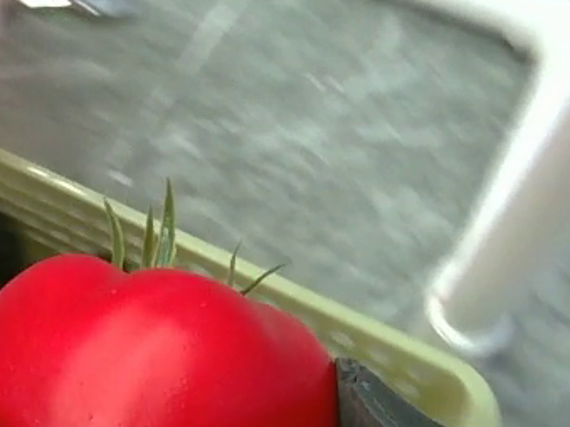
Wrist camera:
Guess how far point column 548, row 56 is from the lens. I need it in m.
About 0.409 m.
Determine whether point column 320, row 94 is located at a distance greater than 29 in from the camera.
No.
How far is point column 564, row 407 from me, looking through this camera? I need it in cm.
Close to 34.2 cm.
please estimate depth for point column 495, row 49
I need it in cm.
Close to 44.0 cm.
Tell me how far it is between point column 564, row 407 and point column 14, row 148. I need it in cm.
Best guess: 30.4 cm.
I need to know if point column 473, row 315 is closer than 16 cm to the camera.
No.
